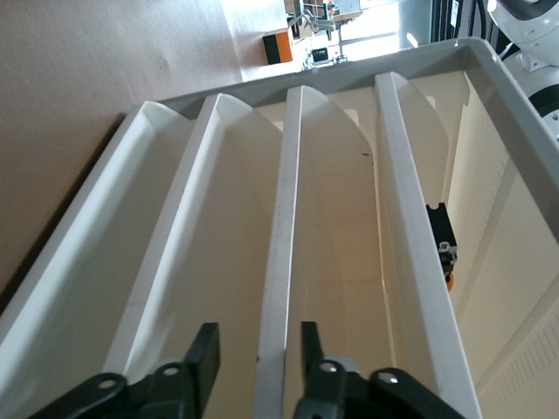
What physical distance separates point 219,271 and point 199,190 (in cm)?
5.7

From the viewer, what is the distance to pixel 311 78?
0.878 ft

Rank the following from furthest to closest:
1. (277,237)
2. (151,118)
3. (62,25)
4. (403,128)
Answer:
(151,118) → (62,25) → (403,128) → (277,237)

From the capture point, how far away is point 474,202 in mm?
264

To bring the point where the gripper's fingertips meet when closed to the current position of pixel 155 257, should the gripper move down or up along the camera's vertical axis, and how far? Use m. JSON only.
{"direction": "up", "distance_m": 0.039}

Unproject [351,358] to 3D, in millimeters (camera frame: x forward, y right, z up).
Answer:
(403, 83, -174)

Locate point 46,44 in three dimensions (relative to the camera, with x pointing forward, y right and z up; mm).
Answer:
(224, -157, 113)

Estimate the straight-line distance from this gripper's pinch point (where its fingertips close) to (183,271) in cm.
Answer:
6.1

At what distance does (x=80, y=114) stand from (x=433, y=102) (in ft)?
0.881

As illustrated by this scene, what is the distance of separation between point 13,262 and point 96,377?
12.1 cm

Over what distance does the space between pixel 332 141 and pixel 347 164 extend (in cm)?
2.6

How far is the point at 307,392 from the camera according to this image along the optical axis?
98 mm

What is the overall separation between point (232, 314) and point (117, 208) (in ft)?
0.366

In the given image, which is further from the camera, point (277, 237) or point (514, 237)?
point (514, 237)

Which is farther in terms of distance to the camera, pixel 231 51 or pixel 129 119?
pixel 231 51

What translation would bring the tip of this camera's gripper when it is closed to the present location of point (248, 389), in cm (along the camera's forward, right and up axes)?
(7.3, -1.3, -6.2)

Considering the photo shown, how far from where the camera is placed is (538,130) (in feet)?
0.576

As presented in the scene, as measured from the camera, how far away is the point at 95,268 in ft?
0.700

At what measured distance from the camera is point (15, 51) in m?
0.203

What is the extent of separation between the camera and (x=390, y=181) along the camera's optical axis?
0.626 ft

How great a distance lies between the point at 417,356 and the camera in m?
0.139

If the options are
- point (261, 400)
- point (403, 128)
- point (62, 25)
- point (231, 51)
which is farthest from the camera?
point (231, 51)

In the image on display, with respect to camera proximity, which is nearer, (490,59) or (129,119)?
(490,59)

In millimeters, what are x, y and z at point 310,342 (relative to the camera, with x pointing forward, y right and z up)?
(138, 12, -53)

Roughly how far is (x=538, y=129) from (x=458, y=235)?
0.145 metres

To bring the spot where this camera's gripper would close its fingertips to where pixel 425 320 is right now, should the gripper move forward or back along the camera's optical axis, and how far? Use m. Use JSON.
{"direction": "back", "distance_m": 0.032}

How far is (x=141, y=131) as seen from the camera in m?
0.278
